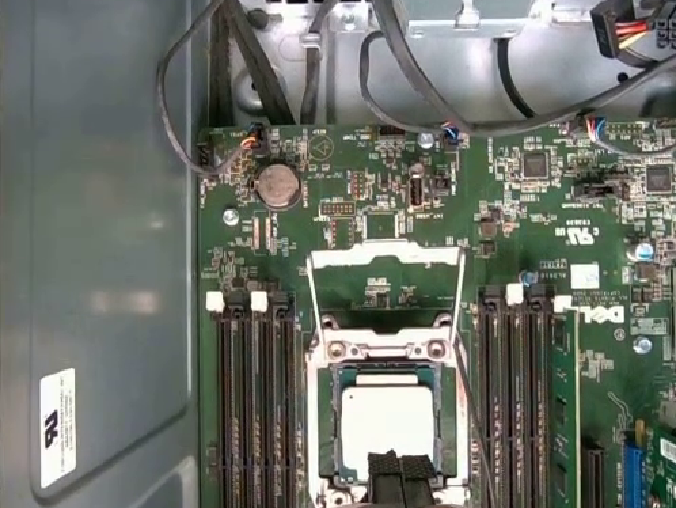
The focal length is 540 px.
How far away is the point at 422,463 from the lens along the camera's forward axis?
0.141 m

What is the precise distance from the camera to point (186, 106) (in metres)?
0.257

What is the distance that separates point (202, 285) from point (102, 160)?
95mm

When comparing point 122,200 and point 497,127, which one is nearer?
point 122,200

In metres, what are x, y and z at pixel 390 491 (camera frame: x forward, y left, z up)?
(0.127, -0.013, -0.057)

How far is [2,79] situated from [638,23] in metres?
0.221

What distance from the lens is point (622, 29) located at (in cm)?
21.4

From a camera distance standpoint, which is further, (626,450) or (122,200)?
(626,450)

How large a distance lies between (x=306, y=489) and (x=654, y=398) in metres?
0.171

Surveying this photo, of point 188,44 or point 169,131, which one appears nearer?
point 169,131

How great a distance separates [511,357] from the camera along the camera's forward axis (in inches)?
9.64

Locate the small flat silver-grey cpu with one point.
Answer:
(390, 427)

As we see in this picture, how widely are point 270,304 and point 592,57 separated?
0.663 feet

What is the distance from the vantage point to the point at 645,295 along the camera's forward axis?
0.243 metres

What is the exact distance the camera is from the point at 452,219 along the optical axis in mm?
255

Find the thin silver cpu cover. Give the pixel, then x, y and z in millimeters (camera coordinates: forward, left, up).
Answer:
(386,256), at (255, -23, -1)

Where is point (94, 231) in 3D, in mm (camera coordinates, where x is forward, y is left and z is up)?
(176, 78, 7)

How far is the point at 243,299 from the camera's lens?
256 mm

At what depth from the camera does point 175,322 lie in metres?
0.242
